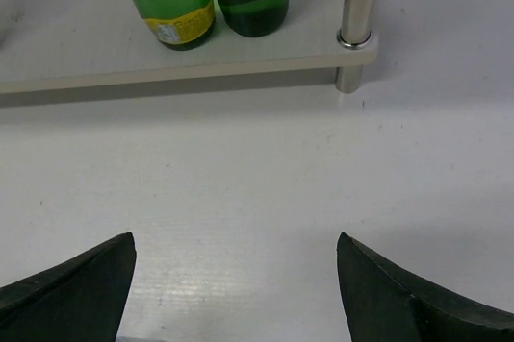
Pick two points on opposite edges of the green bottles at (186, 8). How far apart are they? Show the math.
Actual size: about 6.4 cm
Edges: (137, 8), (214, 8)
Size in the image = 214 - 137 = 77 px
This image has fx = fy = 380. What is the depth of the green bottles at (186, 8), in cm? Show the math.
Depth = focal length * actual size / size in the image = 380 * 6.4 / 77 = 31.6 cm
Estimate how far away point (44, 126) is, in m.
0.424
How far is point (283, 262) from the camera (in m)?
0.329
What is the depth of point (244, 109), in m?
0.394
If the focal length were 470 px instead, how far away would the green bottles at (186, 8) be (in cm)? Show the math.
Depth = focal length * actual size / size in the image = 470 * 6.4 / 77 = 39.1 cm
